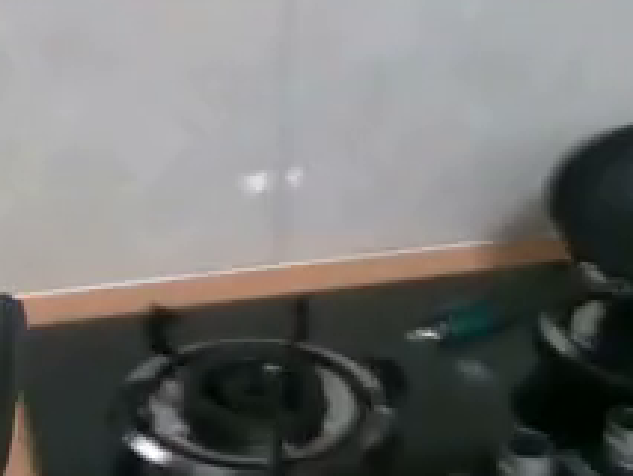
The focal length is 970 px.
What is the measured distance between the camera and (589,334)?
2.721 ft

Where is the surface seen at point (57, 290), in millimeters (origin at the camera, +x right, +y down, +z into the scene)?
(-254, 53, 958)

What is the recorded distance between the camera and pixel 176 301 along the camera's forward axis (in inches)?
37.37

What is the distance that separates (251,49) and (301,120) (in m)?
0.087

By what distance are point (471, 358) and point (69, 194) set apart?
0.401 metres

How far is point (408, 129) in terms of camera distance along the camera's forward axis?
39.73 inches

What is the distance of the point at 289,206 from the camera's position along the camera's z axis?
100.6 cm

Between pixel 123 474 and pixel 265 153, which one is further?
pixel 265 153

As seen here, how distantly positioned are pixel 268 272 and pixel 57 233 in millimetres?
217

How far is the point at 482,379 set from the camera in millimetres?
813

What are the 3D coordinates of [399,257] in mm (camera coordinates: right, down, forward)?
(90, 23, 1065)

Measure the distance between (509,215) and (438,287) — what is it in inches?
6.90

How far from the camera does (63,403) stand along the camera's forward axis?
0.760 meters

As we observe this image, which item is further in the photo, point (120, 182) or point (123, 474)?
point (120, 182)

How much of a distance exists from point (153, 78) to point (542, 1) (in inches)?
15.01

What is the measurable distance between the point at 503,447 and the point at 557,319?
0.213 meters

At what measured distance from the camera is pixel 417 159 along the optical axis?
1028mm

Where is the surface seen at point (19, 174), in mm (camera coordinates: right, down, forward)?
(-271, -56, 900)

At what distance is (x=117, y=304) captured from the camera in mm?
937

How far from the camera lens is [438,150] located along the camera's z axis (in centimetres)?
103.0
